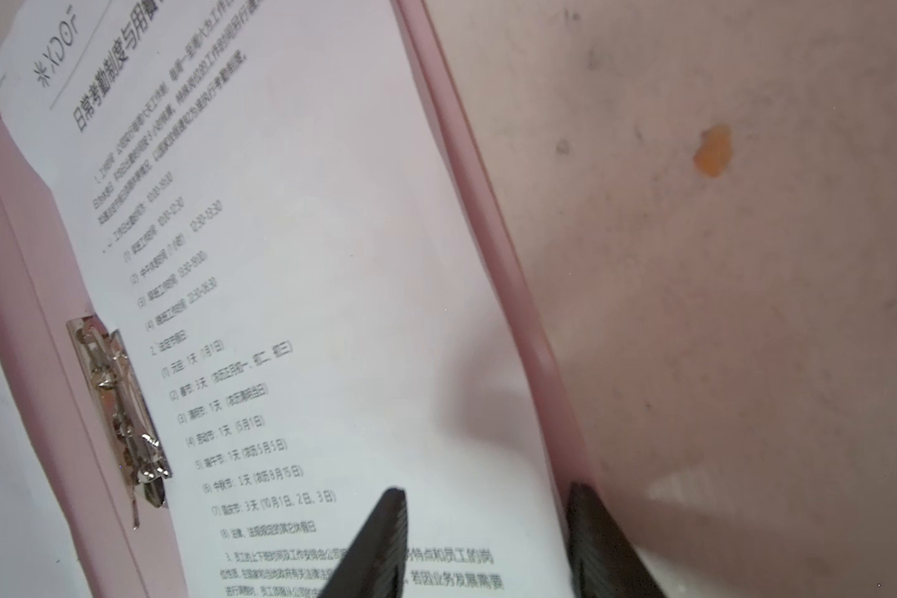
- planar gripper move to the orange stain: right 4 centimetres, then up 7 centimetres
